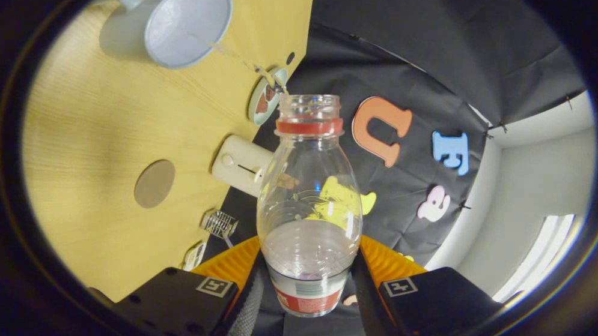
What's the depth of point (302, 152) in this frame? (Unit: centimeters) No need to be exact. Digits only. 9
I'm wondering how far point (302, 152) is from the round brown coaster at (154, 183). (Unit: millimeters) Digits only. 380
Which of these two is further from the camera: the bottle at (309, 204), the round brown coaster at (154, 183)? round brown coaster
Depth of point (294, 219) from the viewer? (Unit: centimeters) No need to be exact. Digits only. 9
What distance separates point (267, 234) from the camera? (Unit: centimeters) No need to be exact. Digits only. 10
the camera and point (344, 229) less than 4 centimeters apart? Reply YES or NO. NO
